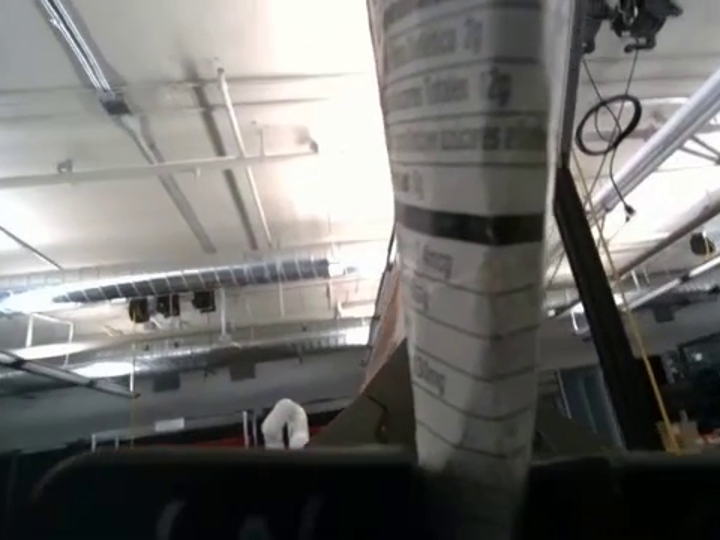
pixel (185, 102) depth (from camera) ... 288.2cm.
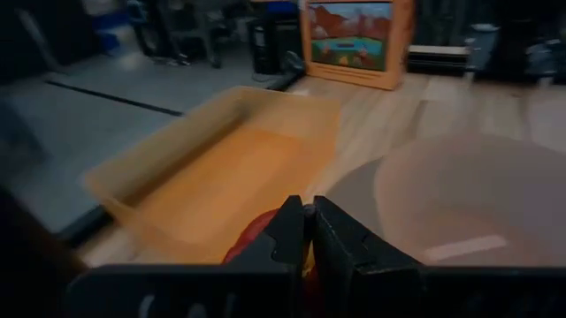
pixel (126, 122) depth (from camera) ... 249.7cm.
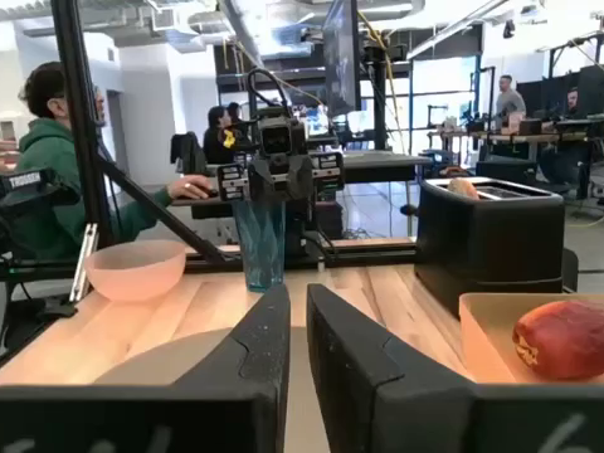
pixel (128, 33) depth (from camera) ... 499.0cm.
